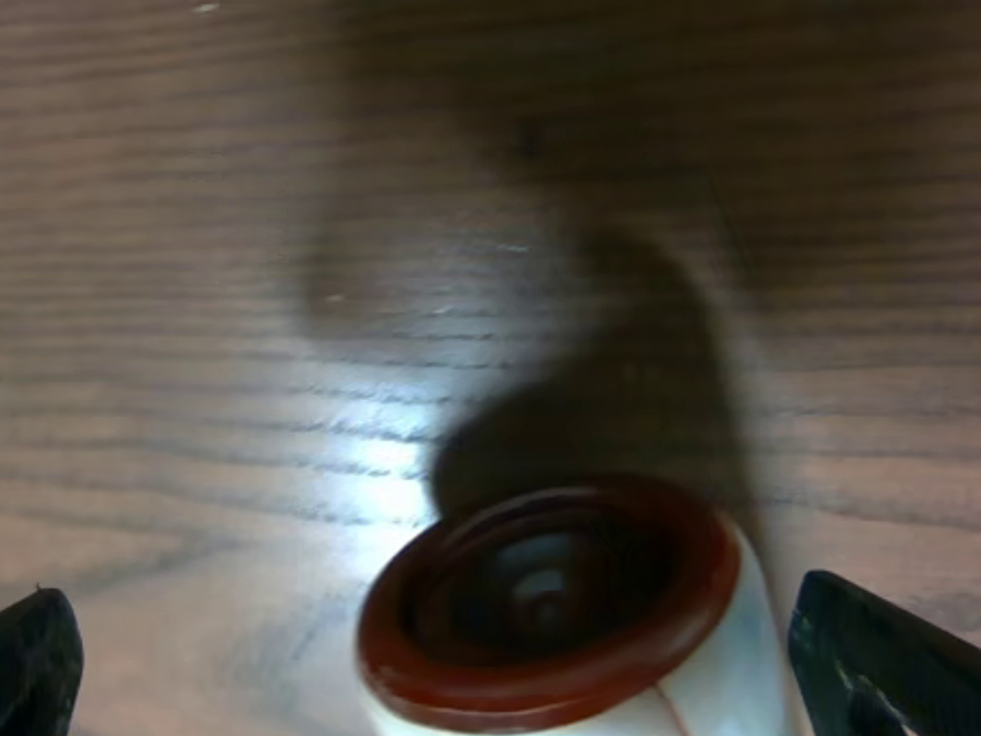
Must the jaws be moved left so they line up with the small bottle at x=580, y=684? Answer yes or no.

no

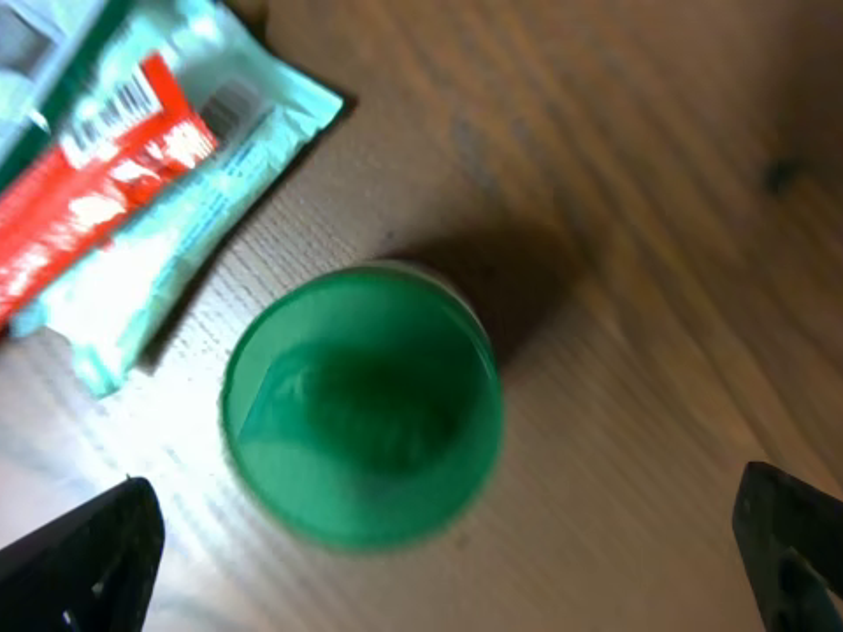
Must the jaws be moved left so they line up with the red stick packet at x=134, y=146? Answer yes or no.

yes

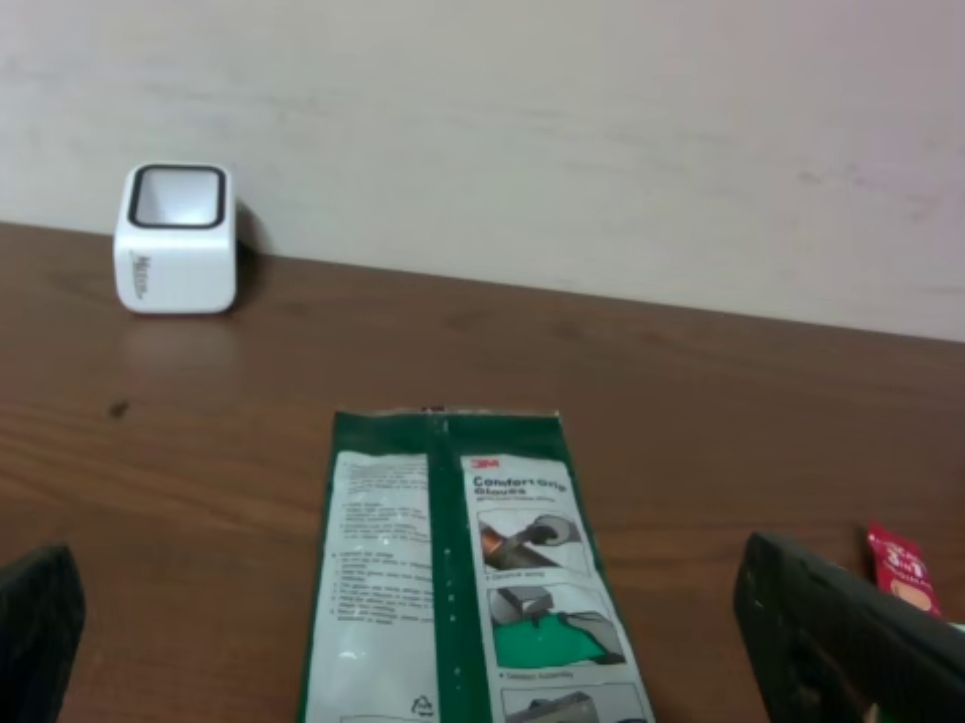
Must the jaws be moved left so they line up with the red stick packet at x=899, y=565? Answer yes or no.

no

